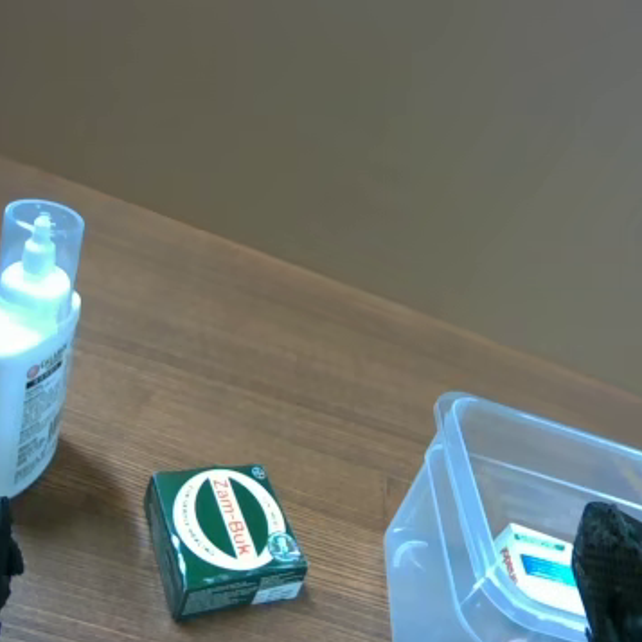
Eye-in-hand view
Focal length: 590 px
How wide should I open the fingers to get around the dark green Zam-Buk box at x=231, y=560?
0.06 metres
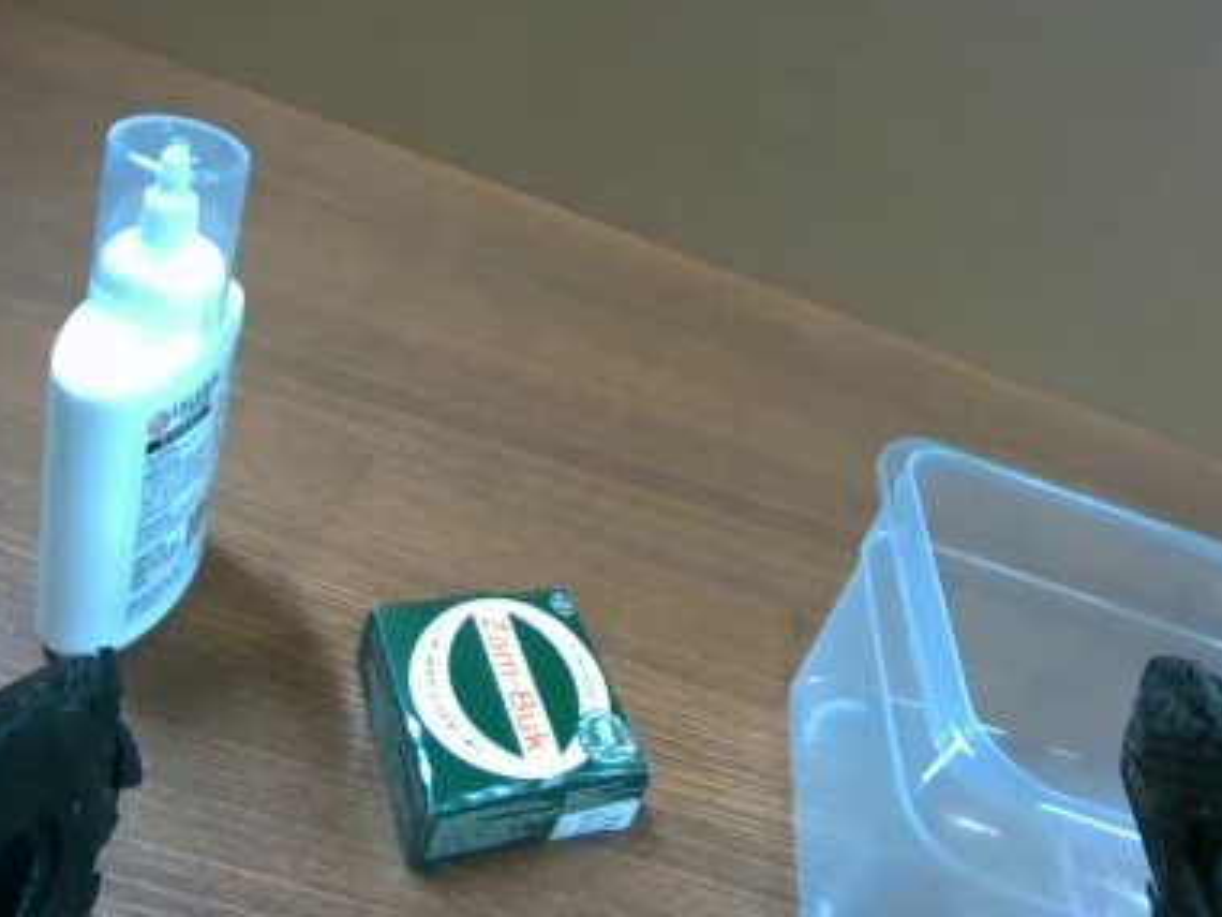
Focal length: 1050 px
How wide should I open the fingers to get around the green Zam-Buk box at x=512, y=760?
0.06 metres
